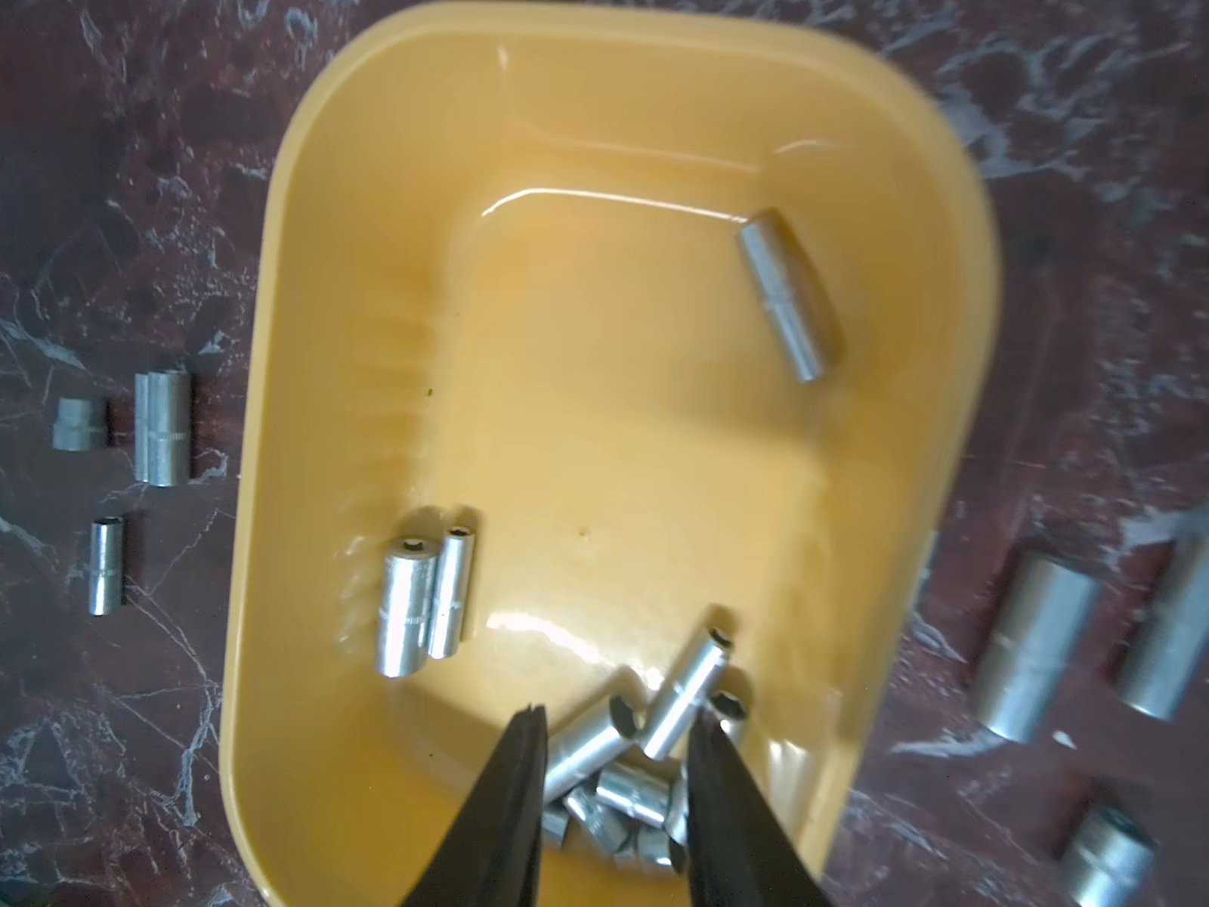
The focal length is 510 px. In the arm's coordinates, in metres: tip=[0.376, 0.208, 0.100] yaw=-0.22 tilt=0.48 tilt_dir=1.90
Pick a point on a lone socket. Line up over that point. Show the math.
Lone socket: pixel (787, 302)
Where the gripper would land: (677, 590)
Offset right in the image ≈ 0.033 m
Offset up in the image ≈ 0.087 m
Image right, in the arm's axes = (cos(yaw), sin(yaw)) = (cos(-0.22), sin(-0.22)) = (0.976, -0.218)
Image up, in the arm's axes = (-sin(yaw), cos(yaw)) = (0.218, 0.976)
Move = offset right × image right + offset up × image up = 0.033 × (0.976, -0.218) + 0.087 × (0.218, 0.976) = (0.051, 0.078) m
Target = tip + move = (0.376, 0.208) + (0.051, 0.078) = (0.427, 0.286) m
Distance to move = √(0.051² + 0.078²) = 0.093 m
Lined up to begin with (within 0.02 m)? 0.093 ≥ 0.02, so no
